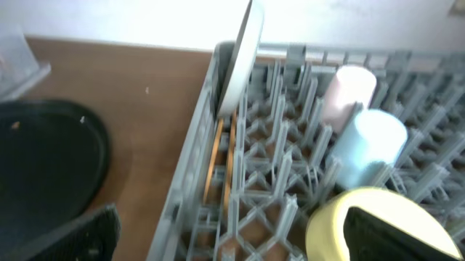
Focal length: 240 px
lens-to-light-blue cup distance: 25.3 cm.
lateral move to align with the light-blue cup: Right by 15.1 cm.
